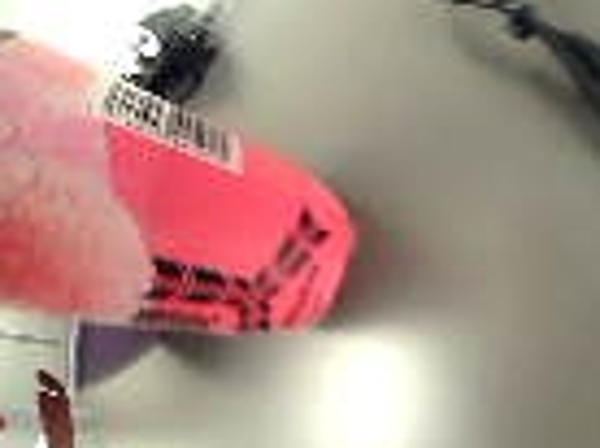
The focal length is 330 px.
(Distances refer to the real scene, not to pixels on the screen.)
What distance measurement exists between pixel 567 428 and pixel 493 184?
0.238 feet

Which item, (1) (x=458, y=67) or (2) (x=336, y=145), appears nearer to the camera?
(1) (x=458, y=67)

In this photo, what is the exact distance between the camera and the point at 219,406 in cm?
16.6

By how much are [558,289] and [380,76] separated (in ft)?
0.389

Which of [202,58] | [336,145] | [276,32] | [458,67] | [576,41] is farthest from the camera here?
[202,58]

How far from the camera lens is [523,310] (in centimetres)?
6.8

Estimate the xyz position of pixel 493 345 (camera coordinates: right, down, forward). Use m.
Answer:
(0.050, 0.032, 0.072)

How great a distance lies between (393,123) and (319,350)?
0.304 ft

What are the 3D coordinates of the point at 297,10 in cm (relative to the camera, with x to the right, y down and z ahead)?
(-1.3, -16.4, 24.1)

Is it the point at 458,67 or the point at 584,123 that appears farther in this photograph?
the point at 458,67

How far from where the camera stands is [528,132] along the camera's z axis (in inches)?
3.25

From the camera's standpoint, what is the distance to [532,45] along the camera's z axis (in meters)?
0.090

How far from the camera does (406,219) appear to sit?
0.353 feet

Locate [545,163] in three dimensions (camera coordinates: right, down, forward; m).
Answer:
(0.067, -0.020, 0.075)

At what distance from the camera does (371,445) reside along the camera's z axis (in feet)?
0.302

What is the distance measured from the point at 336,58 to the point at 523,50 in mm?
102

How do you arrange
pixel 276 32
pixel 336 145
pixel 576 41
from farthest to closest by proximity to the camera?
1. pixel 276 32
2. pixel 336 145
3. pixel 576 41

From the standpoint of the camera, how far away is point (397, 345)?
0.313 ft

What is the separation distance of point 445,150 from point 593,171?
4.9cm

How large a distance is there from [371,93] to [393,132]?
2.9cm

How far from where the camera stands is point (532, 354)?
2.48 inches

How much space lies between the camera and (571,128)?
7.2 centimetres

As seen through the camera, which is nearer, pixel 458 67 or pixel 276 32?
pixel 458 67
